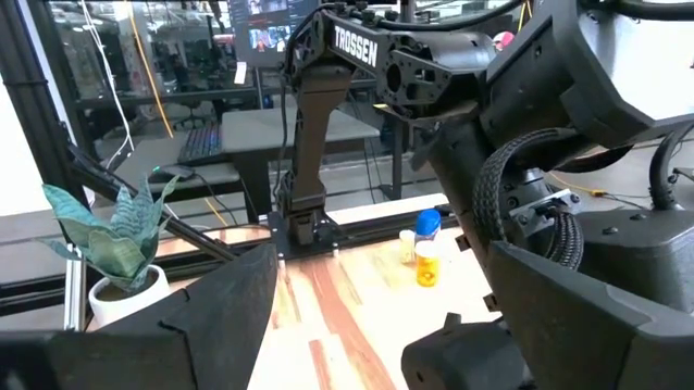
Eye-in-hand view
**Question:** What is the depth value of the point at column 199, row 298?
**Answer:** About 7.0 cm.

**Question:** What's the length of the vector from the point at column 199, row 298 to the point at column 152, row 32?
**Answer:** About 360.4 cm.

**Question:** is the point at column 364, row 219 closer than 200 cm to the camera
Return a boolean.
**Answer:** True

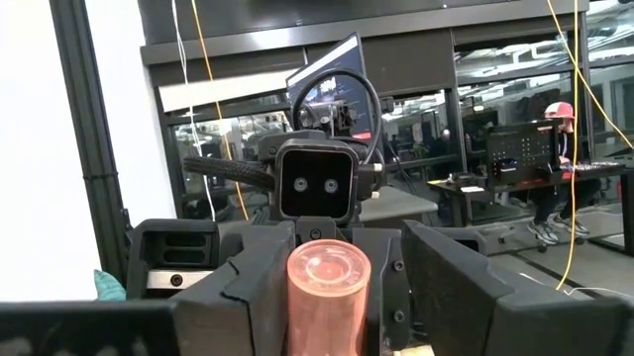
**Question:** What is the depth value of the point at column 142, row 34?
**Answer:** About 325.5 cm.

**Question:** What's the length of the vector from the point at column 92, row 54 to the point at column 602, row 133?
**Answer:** About 430.7 cm.

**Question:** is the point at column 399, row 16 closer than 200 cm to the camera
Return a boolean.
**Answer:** False

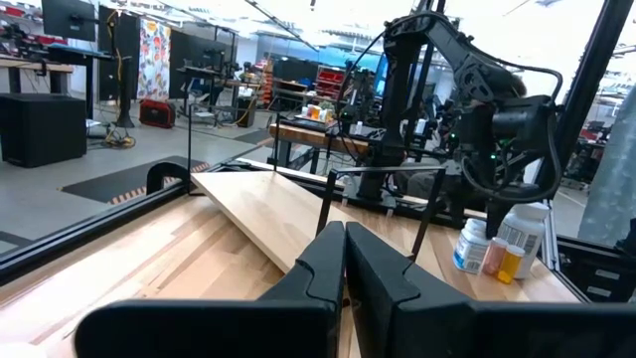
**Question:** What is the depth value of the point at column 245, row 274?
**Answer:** About 42.6 cm.

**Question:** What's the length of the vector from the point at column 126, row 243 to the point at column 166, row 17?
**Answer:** About 583.2 cm.

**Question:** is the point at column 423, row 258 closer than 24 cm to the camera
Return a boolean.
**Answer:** False

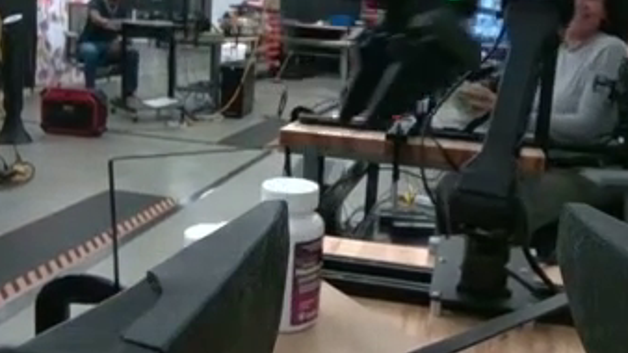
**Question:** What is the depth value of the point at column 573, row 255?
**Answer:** About 9.6 cm.

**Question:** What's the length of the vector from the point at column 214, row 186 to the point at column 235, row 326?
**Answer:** About 395.2 cm.

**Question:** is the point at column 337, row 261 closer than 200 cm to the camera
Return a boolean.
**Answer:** True

